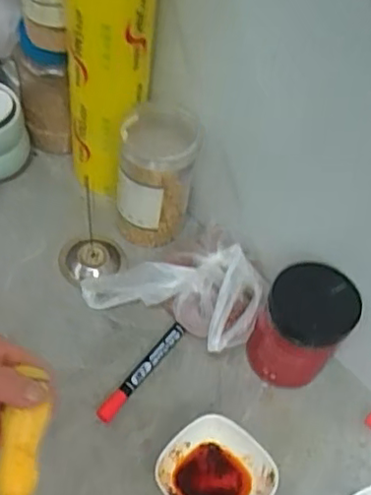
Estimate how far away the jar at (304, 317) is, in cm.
62.3
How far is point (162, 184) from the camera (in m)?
0.65
